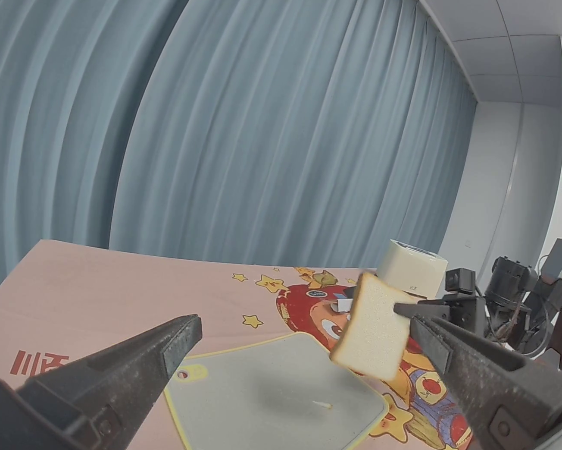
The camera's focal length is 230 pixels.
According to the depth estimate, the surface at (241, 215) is 1091 mm from the camera.
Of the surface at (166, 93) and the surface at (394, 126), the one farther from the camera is the surface at (394, 126).
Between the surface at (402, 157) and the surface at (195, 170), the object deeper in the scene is the surface at (402, 157).
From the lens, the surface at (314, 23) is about 891 mm away.
